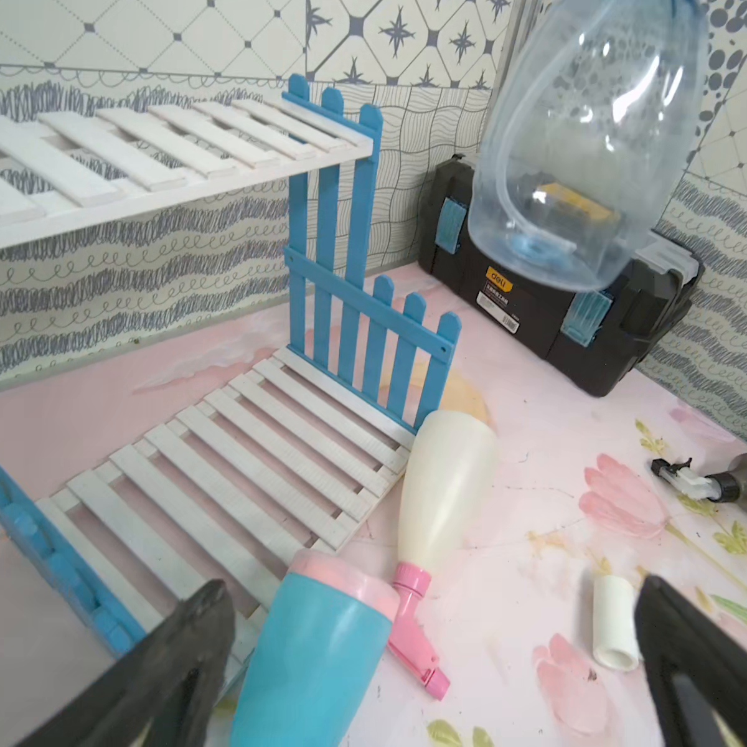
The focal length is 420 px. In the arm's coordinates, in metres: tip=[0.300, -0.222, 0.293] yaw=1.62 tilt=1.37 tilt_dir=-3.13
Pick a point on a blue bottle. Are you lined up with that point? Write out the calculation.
Blue bottle: pixel (309, 652)
Where the gripper would land if lowered straight down: below the picture
Error right in the picture: about -0.044 m
Error up in the picture: about 0.053 m
Picture right, in the arm's axes = (cos(yaw), sin(yaw)) = (cos(1.62), sin(1.62)) = (-0.049, 0.999)
Picture up, in the arm's axes = (-sin(yaw), cos(yaw)) = (-0.999, -0.049)
Move = error right * picture right + error up * picture up = -0.044 * (-0.049, 0.999) + 0.053 * (-0.999, -0.049) = (-0.051, -0.047) m
Target = tip + move = (0.300, -0.222) + (-0.051, -0.047) = (0.249, -0.269) m
Length of the move = sqrt((-0.051)^2 + (-0.047)^2) = 0.069 m
Lined up (within 0.02 m)? 0.069 >= 0.02, so no
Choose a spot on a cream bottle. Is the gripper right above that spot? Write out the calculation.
Cream bottle: pixel (446, 477)
Where the gripper would land if lowered straight down: below the picture
Error right in the picture: about 0.043 m
Error up in the picture: about 0.190 m
Picture right, in the arm's axes = (cos(yaw), sin(yaw)) = (cos(1.62), sin(1.62)) = (-0.049, 0.999)
Picture up, in the arm's axes = (-sin(yaw), cos(yaw)) = (-0.999, -0.049)
Move = error right * picture right + error up * picture up = 0.043 * (-0.049, 0.999) + 0.190 * (-0.999, -0.049) = (-0.192, 0.034) m
Target = tip + move = (0.300, -0.222) + (-0.192, 0.034) = (0.108, -0.188) m
Length of the move = sqrt((-0.192)^2 + 0.034^2) = 0.195 m
Lined up (within 0.02 m)? 0.195 >= 0.02, so no
